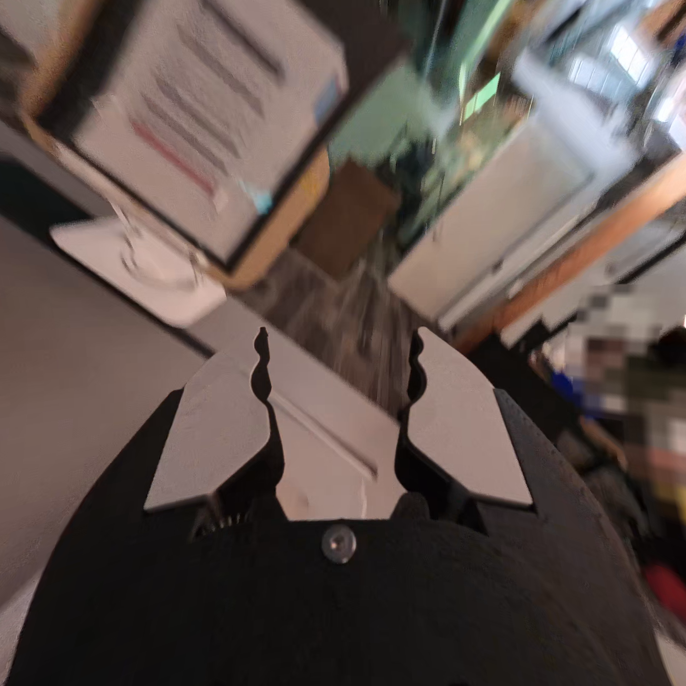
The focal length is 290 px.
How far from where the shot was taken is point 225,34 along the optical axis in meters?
0.334

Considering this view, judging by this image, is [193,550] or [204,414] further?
[204,414]

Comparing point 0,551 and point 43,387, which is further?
point 43,387

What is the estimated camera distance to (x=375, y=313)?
3.144 metres

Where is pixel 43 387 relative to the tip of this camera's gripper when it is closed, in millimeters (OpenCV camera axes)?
(-321, 55, 164)

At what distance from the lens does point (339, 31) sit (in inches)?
13.24

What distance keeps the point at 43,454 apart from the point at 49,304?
19.9 cm

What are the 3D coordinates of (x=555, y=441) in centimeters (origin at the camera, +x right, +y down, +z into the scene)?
(66.7, 30.8, 90.3)

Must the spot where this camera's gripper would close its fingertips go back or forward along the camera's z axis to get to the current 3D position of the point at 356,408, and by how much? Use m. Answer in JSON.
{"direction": "forward", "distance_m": 0.486}

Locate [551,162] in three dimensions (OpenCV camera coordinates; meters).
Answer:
(2.285, -1.976, 3.149)

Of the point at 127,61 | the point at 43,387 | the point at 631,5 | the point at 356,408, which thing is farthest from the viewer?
the point at 631,5

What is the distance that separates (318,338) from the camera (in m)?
2.079

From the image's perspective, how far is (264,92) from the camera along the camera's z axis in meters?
0.352

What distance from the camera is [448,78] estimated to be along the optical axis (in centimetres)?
472.4

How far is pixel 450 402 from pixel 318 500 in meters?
0.411

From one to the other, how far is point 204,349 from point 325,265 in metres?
2.486

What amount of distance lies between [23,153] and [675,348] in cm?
149.0

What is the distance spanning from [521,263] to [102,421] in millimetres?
4339

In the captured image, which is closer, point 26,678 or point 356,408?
point 26,678

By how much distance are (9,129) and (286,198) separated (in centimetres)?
56.3

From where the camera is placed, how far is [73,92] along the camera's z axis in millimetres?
346

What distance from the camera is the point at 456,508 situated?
0.064m

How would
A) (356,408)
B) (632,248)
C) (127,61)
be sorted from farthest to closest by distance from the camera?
(632,248) > (356,408) > (127,61)

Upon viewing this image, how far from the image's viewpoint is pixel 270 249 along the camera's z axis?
1.323 ft

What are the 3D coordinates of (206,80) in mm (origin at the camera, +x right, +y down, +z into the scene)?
(-165, -316, 347)

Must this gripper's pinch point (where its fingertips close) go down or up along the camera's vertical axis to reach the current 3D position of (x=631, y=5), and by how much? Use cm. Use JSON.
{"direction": "up", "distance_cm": 199.8}

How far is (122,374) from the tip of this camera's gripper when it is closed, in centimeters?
36.1
